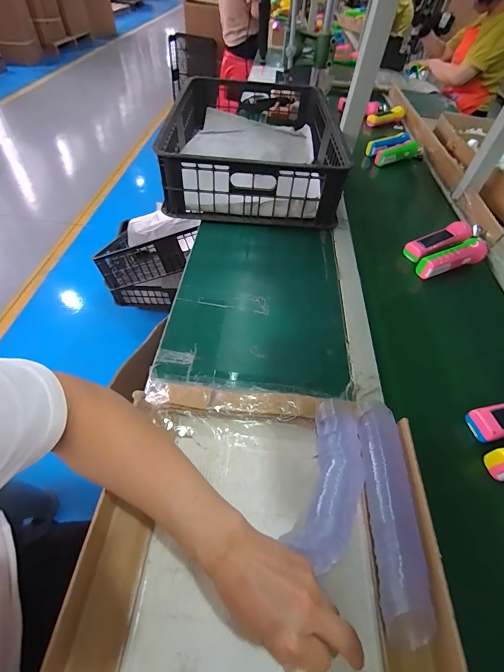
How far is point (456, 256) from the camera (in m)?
0.642
